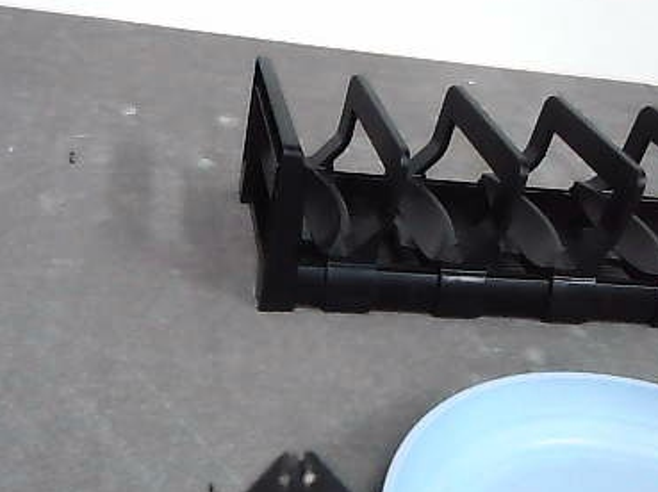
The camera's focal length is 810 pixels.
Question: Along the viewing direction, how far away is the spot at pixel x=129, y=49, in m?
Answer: 0.635

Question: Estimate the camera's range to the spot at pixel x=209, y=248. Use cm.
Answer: 39.9

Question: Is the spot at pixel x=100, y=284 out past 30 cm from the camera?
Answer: yes

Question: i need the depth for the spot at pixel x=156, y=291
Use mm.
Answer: 358

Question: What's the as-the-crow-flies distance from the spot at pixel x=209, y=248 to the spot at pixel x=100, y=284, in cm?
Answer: 6.3

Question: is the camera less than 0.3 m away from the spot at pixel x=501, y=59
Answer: no

